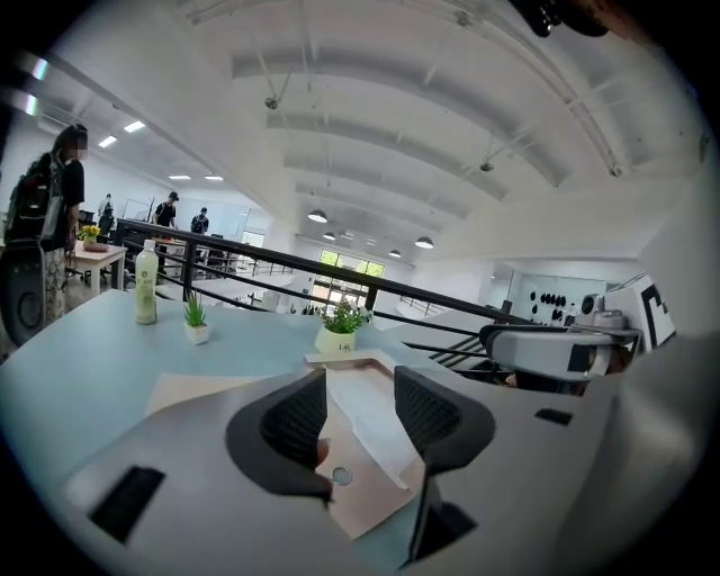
Q: Please tell me the depth of the surface at (465, 305) as seen from the camera. I need it in metres.
A: ~1.18 meters
Q: What's the length of the vector from the sheet seen at (367, 411) to the surface at (458, 195)? I need it in metres.
A: ~4.89 meters
Q: Determine the distance from the surface at (478, 198) to the surface at (497, 225). I need it in metres.
A: ~0.93 meters
Q: From the camera, how far is the sheet seen at (367, 411)? I need it in metres.
A: ~0.29 meters
Q: Give me the depth of the surface at (497, 225). I need it in metres.
A: ~3.70 meters
Q: I want to know how far the surface at (473, 186) is from the camera. I need it in metres.
A: ~3.18 meters
Q: Looking at this photo, would you say the surface at (458, 195) is nearer to the camera than the surface at (251, 315)?
A: no
Q: Please report the distance between the lens and the surface at (478, 198). I need it in metres.
A: ~3.49 meters
